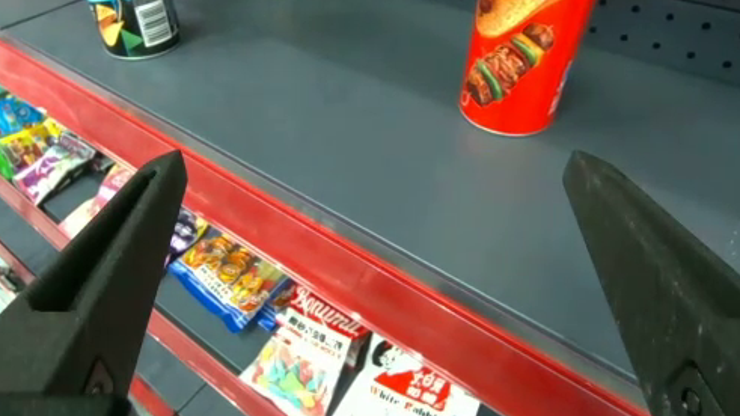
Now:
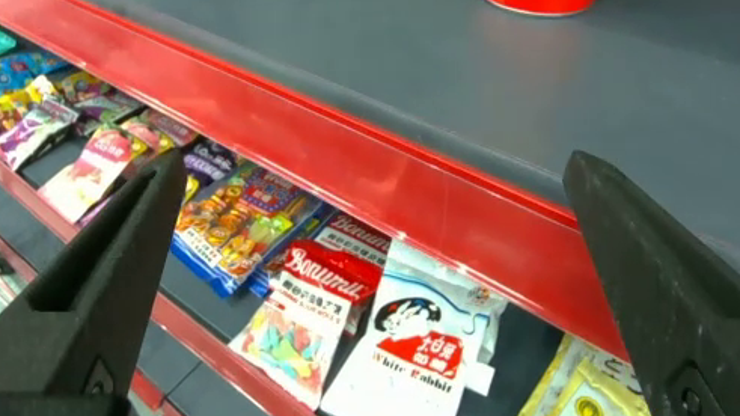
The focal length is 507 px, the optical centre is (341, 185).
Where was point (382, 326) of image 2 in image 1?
[378, 361]
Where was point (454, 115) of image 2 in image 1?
[432, 244]
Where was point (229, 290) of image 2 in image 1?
[240, 325]
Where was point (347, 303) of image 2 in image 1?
[347, 340]
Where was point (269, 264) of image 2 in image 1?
[276, 299]
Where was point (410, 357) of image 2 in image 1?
[404, 391]
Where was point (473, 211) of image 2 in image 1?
[445, 328]
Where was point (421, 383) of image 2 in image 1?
[413, 415]
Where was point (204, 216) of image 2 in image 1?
[215, 253]
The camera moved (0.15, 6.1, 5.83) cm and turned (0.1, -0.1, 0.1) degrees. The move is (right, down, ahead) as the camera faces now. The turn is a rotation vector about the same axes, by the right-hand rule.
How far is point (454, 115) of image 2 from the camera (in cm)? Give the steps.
Match in image 1: (432, 244)
Lens distortion: small
With the camera's turn undone = (432, 244) rotated by (-0.1, 0.1, -0.1) degrees = (433, 245)
Parallax in y = 245 - 115 = 130 px
Pixels from centre = 245 - 185 = 60 px
Depth = (focal length * move down - pixels from centre * move ahead) / parallax = (507 * 6.1 - 60 * 5.83) / 130 = (3092.7 - 349.8) / 130 = 2742.9 / 130 = 21.1 cm
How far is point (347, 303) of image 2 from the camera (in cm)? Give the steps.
Match in image 1: (347, 340)
Lens distortion: small
With the camera's turn undone = (347, 340) rotated by (-0.1, 0.1, -0.1) degrees = (348, 341)
Parallax in y = 341 - 303 = 38 px
Pixels from centre = 341 - 185 = 156 px
Depth = (focal length * move down - pixels from centre * move ahead) / parallax = (507 * 6.1 - 156 * 5.83) / 38 = (3092.7 - 909.48) / 38 = 2183.22 / 38 = 57.5 cm
